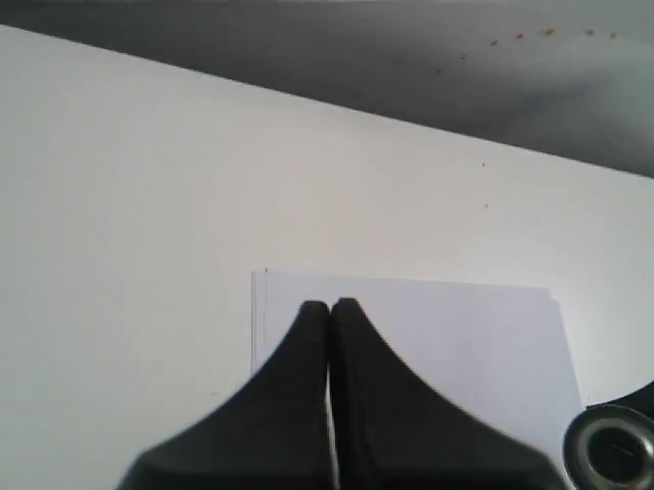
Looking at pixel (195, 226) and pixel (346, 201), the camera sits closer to pixel (195, 226).
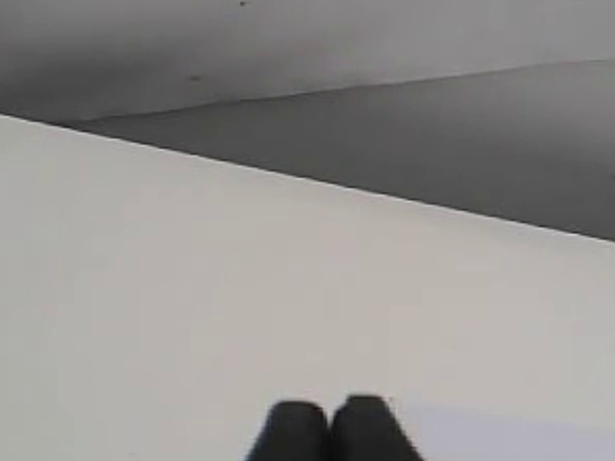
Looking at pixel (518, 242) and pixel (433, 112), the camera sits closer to pixel (518, 242).
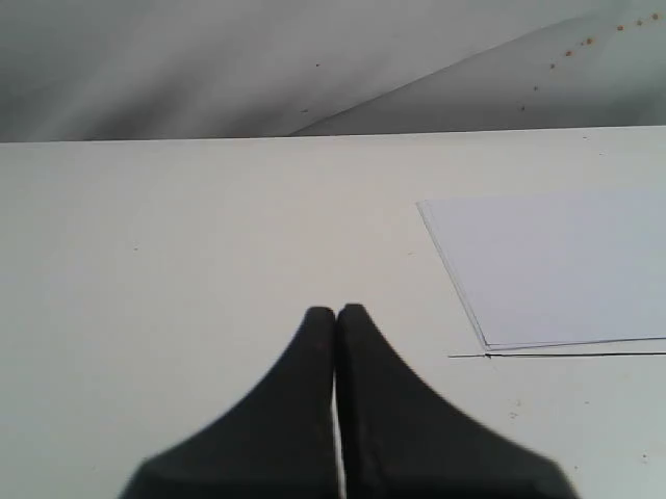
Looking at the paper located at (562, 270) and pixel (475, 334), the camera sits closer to pixel (475, 334).
